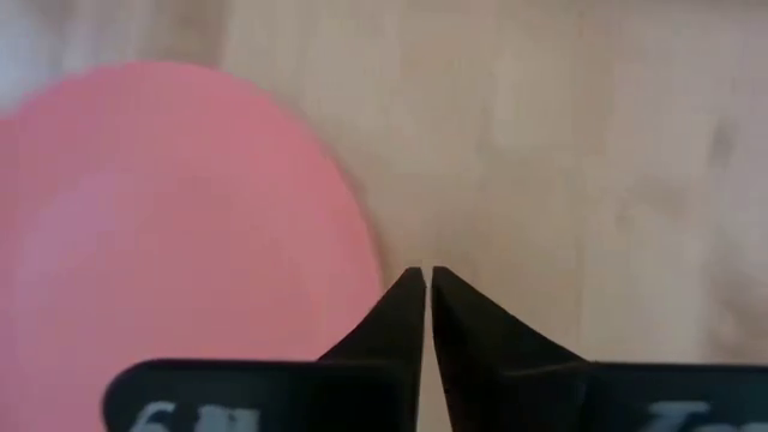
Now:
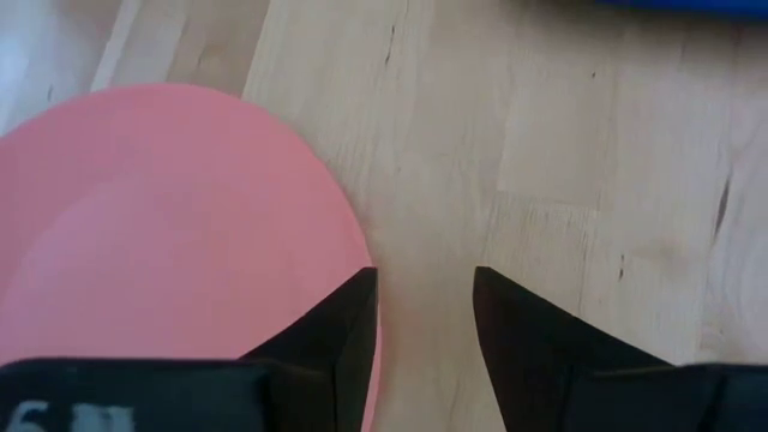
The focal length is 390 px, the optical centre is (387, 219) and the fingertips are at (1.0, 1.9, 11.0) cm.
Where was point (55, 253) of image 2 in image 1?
[50, 247]
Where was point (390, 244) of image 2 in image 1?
[381, 205]
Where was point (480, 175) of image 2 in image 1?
[470, 130]
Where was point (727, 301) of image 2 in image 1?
[726, 237]
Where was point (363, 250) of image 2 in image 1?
[359, 221]
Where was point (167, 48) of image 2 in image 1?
[137, 23]
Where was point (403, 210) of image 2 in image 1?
[391, 169]
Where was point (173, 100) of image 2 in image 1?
[149, 77]
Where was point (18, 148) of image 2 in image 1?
out of view
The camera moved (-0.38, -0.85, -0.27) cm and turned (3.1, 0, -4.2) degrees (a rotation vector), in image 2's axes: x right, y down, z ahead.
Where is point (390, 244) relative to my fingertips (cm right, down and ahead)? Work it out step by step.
Same point in image 1: (381, 205)
Lens distortion: small
With the camera's turn undone = (381, 205) rotated by (-3.1, 0, 4.2) degrees = (381, 226)
Shift in y = 226 - 244 = -18 px
Pixels from centre = 226 - 219 = 7 px
Depth = (focal length * move down - pixels from centre * move ahead) / shift = (390 * (-0.85) - 7 * (-0.27)) / (-18) = (-331.5 - (-1.89)) / (-18) = -329.61 / (-18) = 18.3 cm
Right of the camera = (x - centre x) * depth / focal length = (390 - 387) * 18.3 / 390 = 0.1 cm
Down from the camera = (y - centre y) * depth / focal length = (244 - 219) * 18.3 / 390 = 1.2 cm
From the fingertips = (right, down, depth) - fingertips = (0.1, 1.2, 18.3) - (1.0, 1.9, 11.0) = (-0.9, -0.7, 7.3) cm
Between the fingers? no
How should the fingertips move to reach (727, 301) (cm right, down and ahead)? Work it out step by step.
Same point in image 1: (726, 237)
Lens distortion: small
With the camera's turn undone = (726, 237) rotated by (-3.1, 0, 4.2) degrees = (725, 283)
Shift in y = 283 - 301 = -18 px
Pixels from centre = 283 - 219 = 64 px
Depth = (focal length * move down - pixels from centre * move ahead) / shift = (390 * (-0.85) - 64 * (-0.27)) / (-18) = (-331.5 - (-17.28)) / (-18) = -314.22 / (-18) = 17.5 cm
Right of the camera ~ 15.5 cm
Down from the camera ~ 3.7 cm
From the fingertips = (right, down, depth) - fingertips = (15.5, 3.7, 17.5) - (1.0, 1.9, 11.0) = (14.5, 1.8, 6.5) cm
Between the fingers? no
